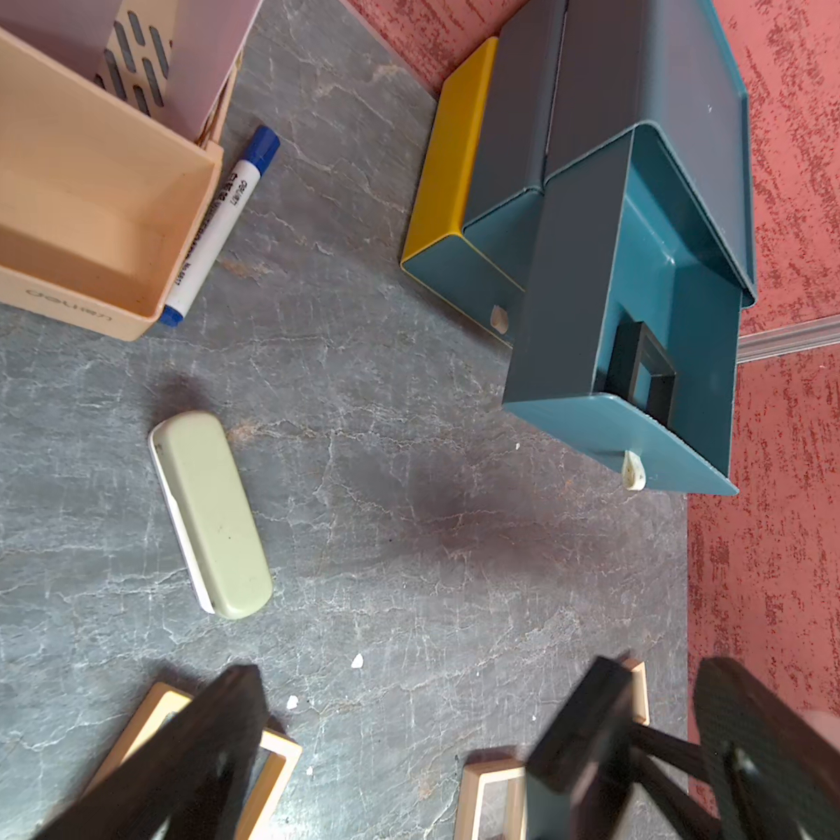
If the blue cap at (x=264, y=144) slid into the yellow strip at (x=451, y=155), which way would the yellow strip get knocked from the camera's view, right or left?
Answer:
right
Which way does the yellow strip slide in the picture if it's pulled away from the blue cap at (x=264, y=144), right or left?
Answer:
right
